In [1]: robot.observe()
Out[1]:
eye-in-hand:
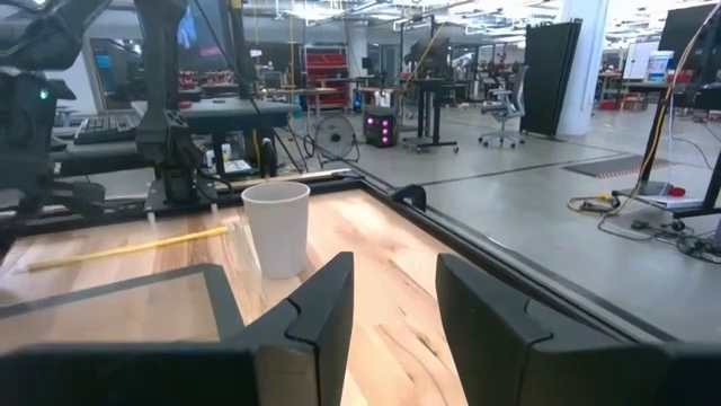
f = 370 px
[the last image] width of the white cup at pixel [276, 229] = 3 inches
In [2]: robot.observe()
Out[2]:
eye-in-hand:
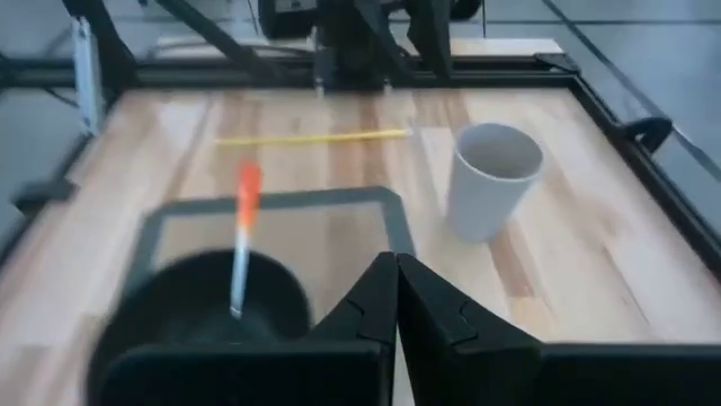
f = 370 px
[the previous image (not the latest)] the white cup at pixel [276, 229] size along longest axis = 5 inches
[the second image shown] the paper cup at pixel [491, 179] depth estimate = 12 inches
